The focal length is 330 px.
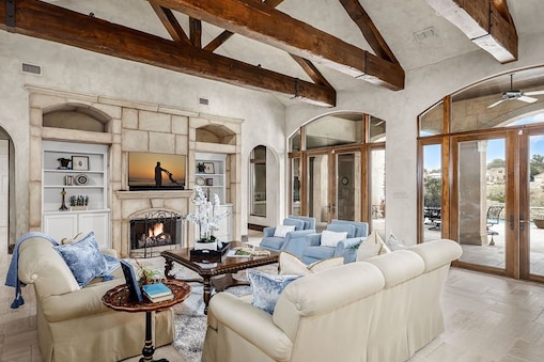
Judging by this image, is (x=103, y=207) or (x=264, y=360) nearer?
(x=264, y=360)

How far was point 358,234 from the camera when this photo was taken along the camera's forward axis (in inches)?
218

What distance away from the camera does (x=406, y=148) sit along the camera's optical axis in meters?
6.49

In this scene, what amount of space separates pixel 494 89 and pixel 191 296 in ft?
18.4

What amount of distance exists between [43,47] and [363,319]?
6.47 m

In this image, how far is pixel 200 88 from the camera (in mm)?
7423

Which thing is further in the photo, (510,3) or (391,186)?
(391,186)

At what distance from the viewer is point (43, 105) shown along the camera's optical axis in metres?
5.50

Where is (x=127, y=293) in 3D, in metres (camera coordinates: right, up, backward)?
(-1.05, -0.82, -2.37)

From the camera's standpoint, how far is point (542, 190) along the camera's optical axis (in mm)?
5087

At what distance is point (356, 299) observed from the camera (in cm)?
204

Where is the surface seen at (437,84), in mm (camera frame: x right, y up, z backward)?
(2920, 1702, -6014)

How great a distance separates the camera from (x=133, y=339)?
8.89ft

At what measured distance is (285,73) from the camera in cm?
747

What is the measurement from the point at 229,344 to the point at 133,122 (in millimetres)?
5316

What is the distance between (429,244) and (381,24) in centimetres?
427

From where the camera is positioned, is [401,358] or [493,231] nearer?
[401,358]

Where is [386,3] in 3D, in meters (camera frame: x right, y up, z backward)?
(1.79, 2.79, -5.30)

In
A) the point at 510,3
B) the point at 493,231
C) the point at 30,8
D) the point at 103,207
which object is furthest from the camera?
the point at 103,207

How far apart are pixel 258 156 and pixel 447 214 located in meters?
5.67

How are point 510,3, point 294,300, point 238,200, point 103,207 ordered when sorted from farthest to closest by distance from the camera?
1. point 238,200
2. point 103,207
3. point 510,3
4. point 294,300

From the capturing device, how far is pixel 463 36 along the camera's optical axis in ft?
17.6

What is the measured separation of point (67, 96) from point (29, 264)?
14.5 feet
